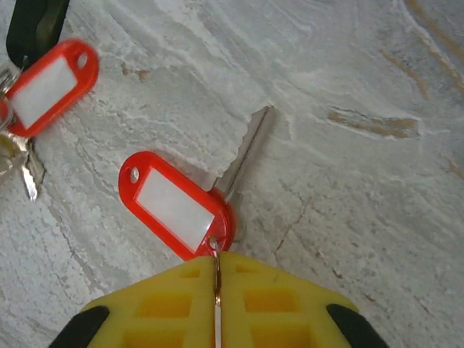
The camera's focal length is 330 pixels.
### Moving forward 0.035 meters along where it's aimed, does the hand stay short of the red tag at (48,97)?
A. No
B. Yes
B

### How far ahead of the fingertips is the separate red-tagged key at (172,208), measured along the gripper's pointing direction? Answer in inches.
0.9 inches.

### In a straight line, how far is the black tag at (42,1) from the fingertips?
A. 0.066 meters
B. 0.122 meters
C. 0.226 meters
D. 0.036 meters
B

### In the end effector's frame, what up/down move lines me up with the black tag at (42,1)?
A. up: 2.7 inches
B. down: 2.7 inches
A

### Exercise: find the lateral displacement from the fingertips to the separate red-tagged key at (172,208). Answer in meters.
Left: 0.015 meters.

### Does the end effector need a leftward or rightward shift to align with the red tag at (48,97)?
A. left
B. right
A

